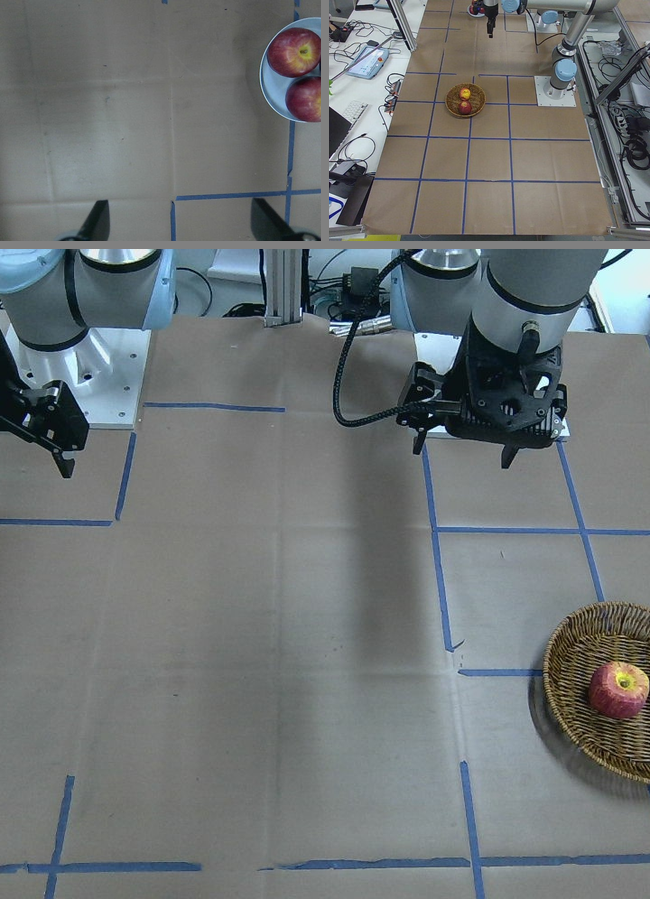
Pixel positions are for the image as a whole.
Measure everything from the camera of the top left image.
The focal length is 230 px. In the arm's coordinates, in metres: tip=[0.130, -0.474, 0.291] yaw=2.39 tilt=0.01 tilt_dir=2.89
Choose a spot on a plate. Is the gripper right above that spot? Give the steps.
Plate: at (273, 95)
Spot straight below the gripper: (168, 135)
Gap right in the picture ≈ 0.198 m
Gap up in the picture ≈ 0.074 m
Picture right, in the arm's axes = (cos(yaw), sin(yaw)) = (cos(2.39), sin(2.39)) = (-0.731, 0.683)
Picture up, in the arm's axes = (-sin(yaw), cos(yaw)) = (-0.683, -0.731)
Move = gap right · picture right + gap up · picture up = 0.198 · (-0.731, 0.683) + 0.074 · (-0.683, -0.731) = (-0.195, 0.081) m
Goal = tip + move = (0.130, -0.474) + (-0.195, 0.081) = (-0.065, -0.393) m
Length of the move = √((-0.195)² + 0.081²) = 0.211 m
Lined up (within 0.02 m)? 0.211 ≥ 0.02, so no
